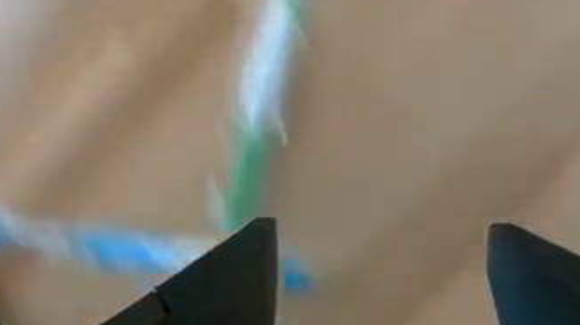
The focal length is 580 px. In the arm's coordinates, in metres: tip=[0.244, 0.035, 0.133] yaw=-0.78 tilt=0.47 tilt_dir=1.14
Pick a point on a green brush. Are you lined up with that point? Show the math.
Green brush: pixel (260, 87)
Going straight down, the gripper lands at: (412, 219)
Gap right in the image ~ -0.065 m
Gap up in the image ~ 0.058 m
Image right, in the arm's axes = (cos(yaw), sin(yaw)) = (cos(-0.78), sin(-0.78)) = (0.711, -0.703)
Image up, in the arm's axes = (-sin(yaw), cos(yaw)) = (0.703, 0.711)
Move = gap right * image right + gap up * image up = -0.065 * (0.711, -0.703) + 0.058 * (0.703, 0.711) = (-0.005, 0.087) m
New position = tip + move = (0.244, 0.035) + (-0.005, 0.087) = (0.239, 0.122) m
Distance to move = sqrt((-0.005)**2 + 0.087**2) = 0.087 m
Lined up (within 0.02 m)? 0.087 >= 0.02, so no
